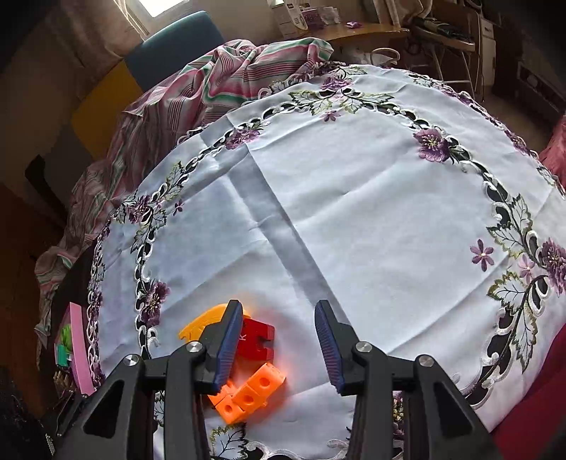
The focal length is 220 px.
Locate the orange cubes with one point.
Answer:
(255, 389)

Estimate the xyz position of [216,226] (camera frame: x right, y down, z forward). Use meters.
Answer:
(-0.074, -0.025, 0.252)

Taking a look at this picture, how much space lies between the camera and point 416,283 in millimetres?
145

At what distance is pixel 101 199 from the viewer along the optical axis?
1.705 feet

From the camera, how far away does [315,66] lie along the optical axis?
0.337m

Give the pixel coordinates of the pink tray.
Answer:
(78, 347)

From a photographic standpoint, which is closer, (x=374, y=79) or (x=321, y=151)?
(x=321, y=151)

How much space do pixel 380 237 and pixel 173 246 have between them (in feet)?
0.809

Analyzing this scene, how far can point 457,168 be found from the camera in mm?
167

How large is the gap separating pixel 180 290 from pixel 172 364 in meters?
0.181

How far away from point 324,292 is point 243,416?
12.1 cm

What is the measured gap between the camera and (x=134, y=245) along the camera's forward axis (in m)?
0.307

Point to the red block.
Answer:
(258, 336)

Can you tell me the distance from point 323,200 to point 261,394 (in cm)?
18.3

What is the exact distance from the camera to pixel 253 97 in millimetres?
360

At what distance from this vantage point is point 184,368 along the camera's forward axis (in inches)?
2.50

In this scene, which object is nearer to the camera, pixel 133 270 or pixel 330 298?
pixel 330 298

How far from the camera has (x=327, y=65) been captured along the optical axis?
0.344 meters

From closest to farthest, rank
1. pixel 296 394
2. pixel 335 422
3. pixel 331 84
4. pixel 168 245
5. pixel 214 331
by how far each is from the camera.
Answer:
pixel 214 331
pixel 335 422
pixel 296 394
pixel 168 245
pixel 331 84

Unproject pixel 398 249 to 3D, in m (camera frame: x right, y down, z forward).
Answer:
(0.101, 0.002, 0.163)
